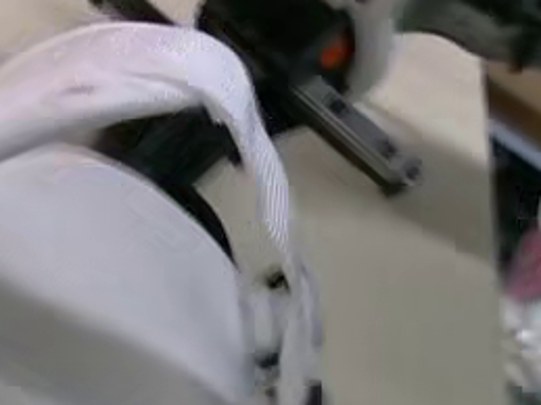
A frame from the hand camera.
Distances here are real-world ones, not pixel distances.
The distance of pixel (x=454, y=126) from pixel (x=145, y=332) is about 32.1 cm.
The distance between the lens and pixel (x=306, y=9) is 23.7 cm.
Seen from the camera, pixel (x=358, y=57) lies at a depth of 25.1 cm.
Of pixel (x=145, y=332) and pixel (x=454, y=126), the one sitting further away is pixel (x=454, y=126).
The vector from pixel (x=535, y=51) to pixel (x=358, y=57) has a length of 10.0 cm.
